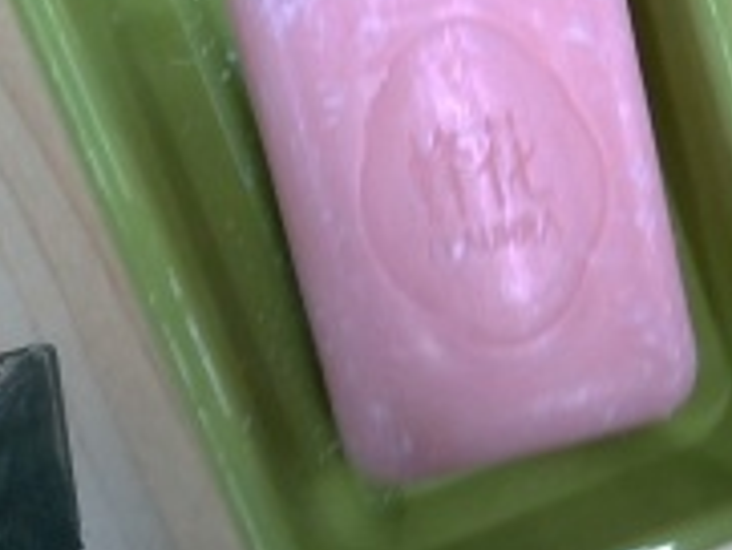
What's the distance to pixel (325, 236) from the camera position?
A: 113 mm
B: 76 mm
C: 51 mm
A
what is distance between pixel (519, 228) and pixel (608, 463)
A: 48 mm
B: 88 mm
A
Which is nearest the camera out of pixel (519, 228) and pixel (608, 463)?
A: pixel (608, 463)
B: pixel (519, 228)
B
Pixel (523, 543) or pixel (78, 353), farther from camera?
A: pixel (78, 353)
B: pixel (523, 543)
A
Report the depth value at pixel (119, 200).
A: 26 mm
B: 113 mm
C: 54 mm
B
